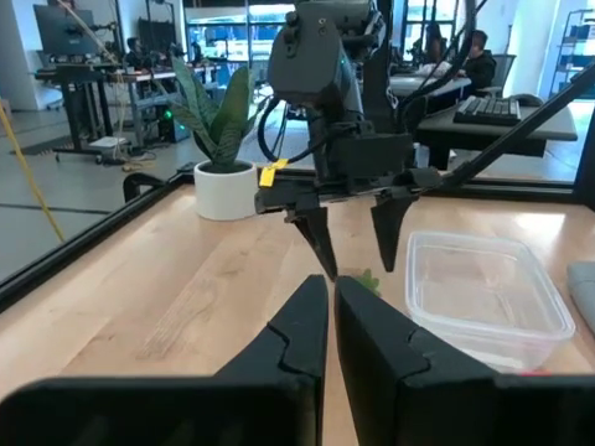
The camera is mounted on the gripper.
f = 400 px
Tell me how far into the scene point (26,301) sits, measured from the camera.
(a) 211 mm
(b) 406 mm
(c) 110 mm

(b) 406 mm

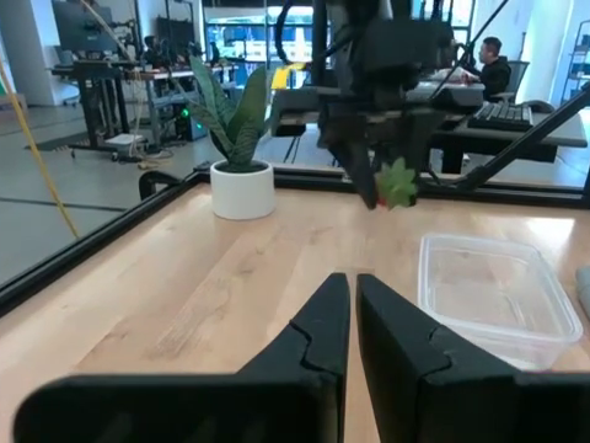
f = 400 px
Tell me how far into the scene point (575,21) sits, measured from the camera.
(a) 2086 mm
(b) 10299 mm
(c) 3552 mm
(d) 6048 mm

(c) 3552 mm

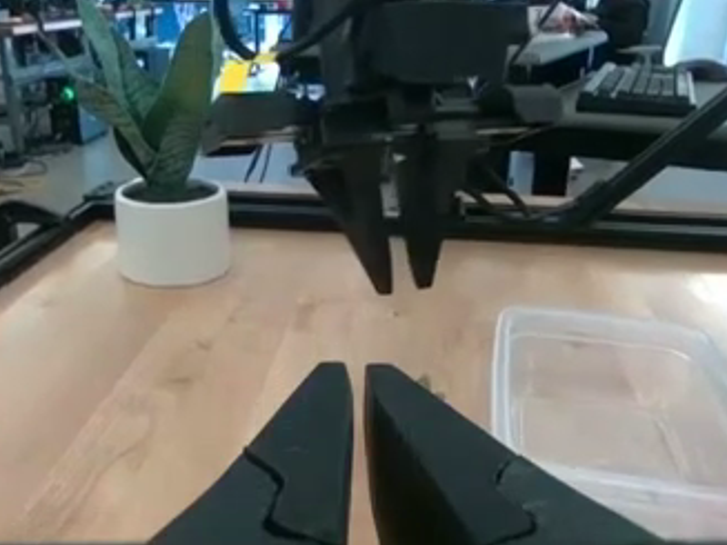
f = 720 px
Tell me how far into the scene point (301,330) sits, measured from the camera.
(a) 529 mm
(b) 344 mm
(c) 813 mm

(a) 529 mm

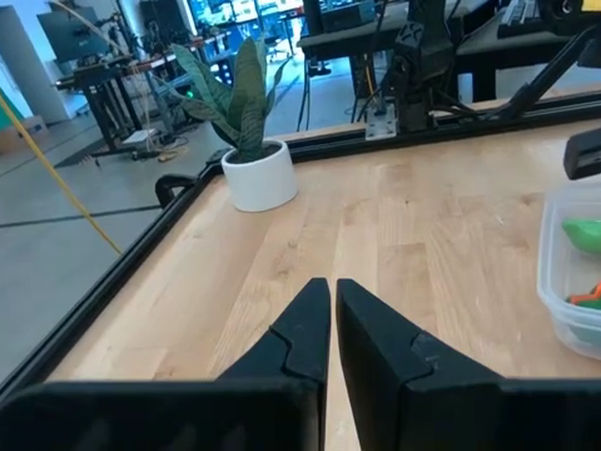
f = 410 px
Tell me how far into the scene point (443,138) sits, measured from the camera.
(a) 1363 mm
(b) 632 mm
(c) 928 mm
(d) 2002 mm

(b) 632 mm

